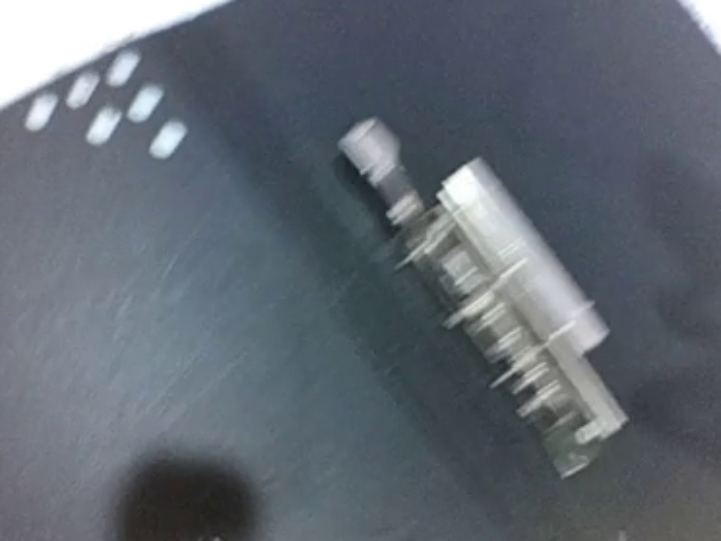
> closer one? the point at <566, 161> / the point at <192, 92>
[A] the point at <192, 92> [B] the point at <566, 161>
[A] the point at <192, 92>
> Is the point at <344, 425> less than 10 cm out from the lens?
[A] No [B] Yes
[A] No
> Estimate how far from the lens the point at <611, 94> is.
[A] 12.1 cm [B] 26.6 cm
[B] 26.6 cm
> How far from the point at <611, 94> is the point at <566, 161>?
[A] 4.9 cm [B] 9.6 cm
[A] 4.9 cm
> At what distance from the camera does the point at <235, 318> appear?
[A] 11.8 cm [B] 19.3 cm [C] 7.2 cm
[B] 19.3 cm
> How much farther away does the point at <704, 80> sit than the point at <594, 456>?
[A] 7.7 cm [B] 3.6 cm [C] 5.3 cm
[A] 7.7 cm
